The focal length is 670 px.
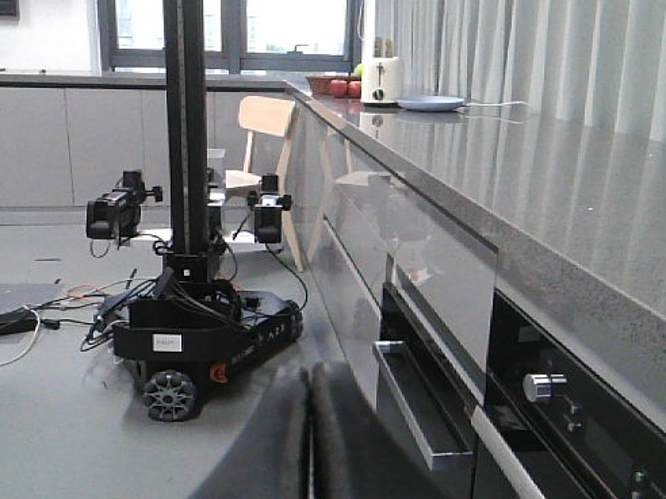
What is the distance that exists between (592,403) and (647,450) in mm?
80

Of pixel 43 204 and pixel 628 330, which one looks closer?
pixel 628 330

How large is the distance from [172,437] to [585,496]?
1.203m

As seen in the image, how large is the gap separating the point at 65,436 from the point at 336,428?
6.518 ft

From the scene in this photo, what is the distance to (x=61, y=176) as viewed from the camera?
394.7 cm

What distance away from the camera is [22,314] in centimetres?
265.4

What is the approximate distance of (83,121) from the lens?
3.868 metres

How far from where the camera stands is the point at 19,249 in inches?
139.96

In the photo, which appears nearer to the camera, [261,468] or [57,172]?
[261,468]

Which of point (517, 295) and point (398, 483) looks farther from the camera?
point (517, 295)

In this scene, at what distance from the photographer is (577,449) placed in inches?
25.54

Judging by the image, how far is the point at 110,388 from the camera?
212.2cm

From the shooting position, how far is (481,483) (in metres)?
0.882

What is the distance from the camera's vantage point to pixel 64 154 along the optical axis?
153.82 inches

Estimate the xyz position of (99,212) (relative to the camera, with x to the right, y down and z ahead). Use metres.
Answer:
(-0.748, -0.117, 2.124)

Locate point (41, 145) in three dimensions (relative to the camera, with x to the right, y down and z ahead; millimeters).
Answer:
(-1703, -610, 3865)

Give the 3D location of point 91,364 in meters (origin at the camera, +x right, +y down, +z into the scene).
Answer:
(-0.825, 0.393, 2.273)

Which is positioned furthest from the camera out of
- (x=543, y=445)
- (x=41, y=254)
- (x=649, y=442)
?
(x=41, y=254)

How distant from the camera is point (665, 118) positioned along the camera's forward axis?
4.366 ft

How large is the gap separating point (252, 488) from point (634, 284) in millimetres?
560

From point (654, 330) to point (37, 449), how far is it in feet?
5.618

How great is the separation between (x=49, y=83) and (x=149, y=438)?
2.810 m

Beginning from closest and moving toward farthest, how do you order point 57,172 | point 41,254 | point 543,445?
point 543,445, point 41,254, point 57,172
